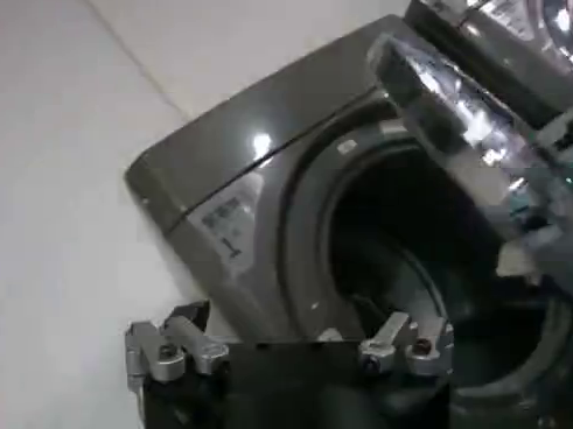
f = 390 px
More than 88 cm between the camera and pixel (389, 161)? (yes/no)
No
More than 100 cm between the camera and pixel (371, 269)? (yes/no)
No
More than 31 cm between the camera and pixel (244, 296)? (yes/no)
Yes
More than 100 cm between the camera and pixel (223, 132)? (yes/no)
No
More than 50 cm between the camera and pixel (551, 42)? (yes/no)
Yes
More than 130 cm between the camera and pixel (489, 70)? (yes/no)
No
